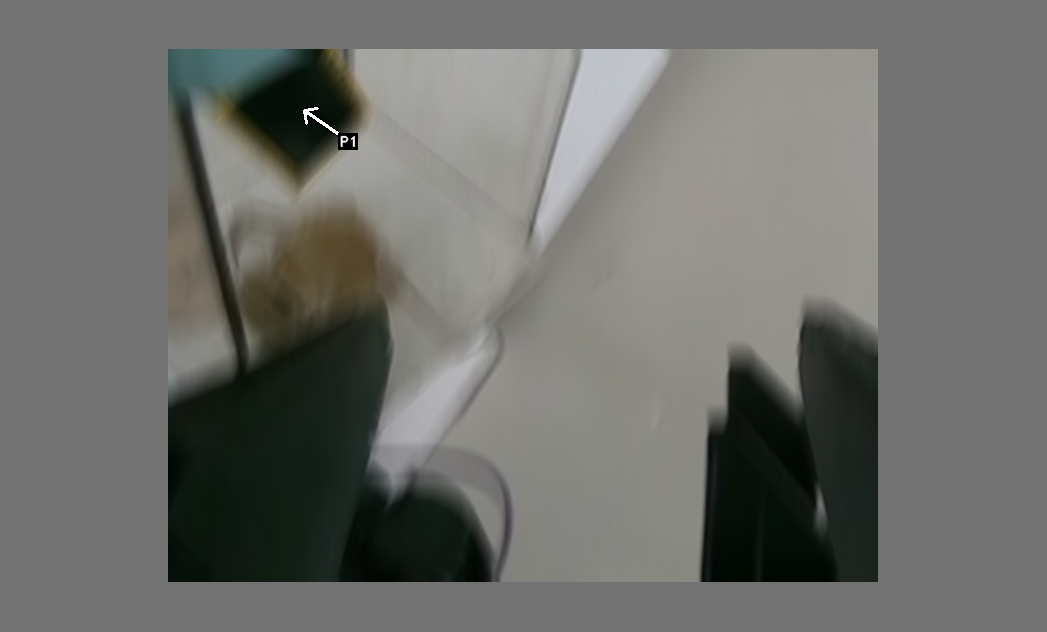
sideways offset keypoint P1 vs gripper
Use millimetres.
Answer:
56 to the left
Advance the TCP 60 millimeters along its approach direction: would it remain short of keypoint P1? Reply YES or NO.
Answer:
NO
